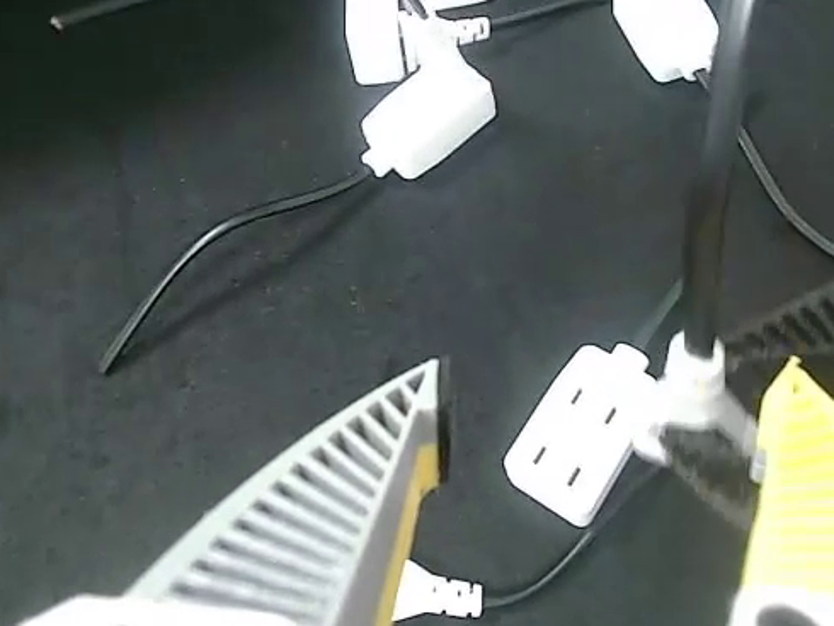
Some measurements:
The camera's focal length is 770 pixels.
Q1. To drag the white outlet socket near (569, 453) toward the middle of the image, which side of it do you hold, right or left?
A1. Left

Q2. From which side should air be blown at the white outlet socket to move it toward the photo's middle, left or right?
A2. Right

